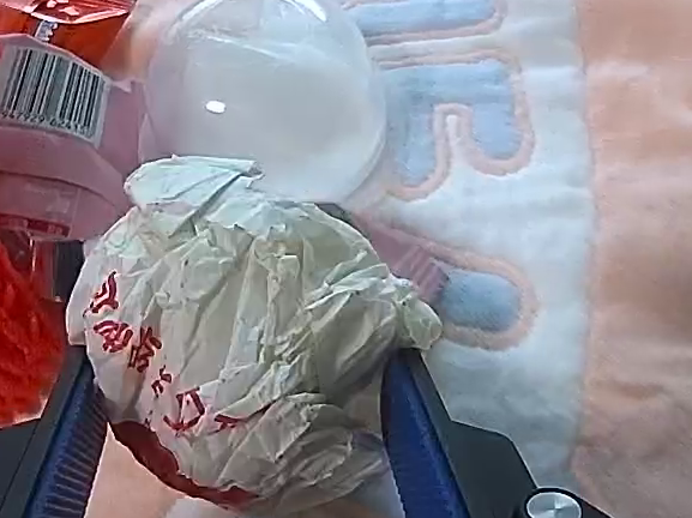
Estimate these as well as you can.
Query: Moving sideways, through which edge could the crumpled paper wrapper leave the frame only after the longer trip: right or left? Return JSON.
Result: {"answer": "right"}
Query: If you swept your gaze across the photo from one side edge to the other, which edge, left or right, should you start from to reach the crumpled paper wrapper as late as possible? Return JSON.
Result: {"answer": "right"}
